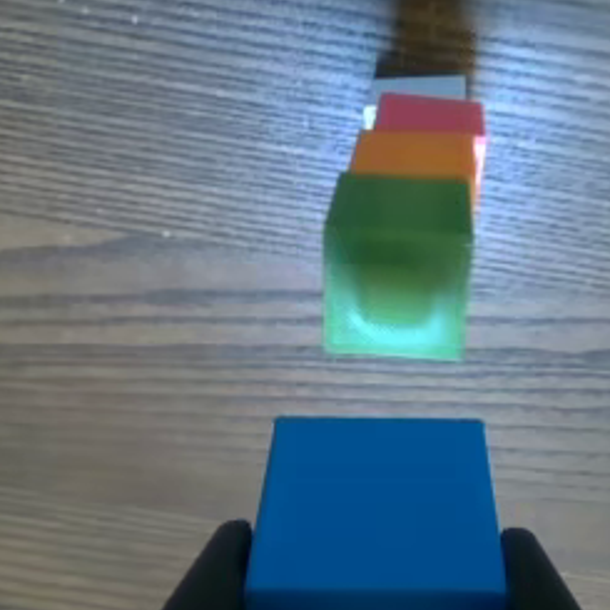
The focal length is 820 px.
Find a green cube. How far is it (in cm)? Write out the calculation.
Pixel: (394, 242)
Endpoints: (391, 353), (402, 180)
Size in pixels = sqrt((402 - 391)^2 + (353 - 180)^2) = 173 px
Actual size ≈ 3.3 cm
Depth = focal length * actual size / size in pixels = 820 * 3.3 / 173 = 15.6 cm
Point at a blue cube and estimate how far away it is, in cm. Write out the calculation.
Pixel: (372, 591)
Endpoints: (247, 580), (504, 580)
Size in pixels = 504 - 247 = 257 px
Actual size ≈ 2.4 cm
Depth = focal length * actual size / size in pixels = 820 * 2.4 / 257 = 7.7 cm
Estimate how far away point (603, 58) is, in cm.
22.1
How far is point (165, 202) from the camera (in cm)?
25.4
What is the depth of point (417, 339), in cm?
14.7
